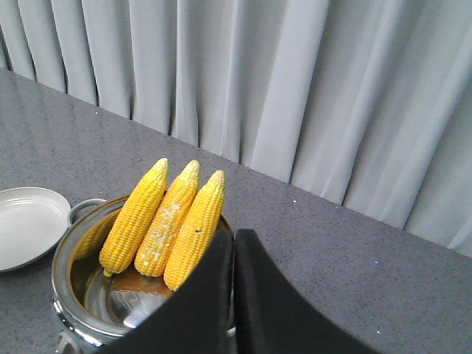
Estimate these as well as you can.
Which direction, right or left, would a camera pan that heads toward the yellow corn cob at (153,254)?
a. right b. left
b. left
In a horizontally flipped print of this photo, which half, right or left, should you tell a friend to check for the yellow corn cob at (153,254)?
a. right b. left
a. right
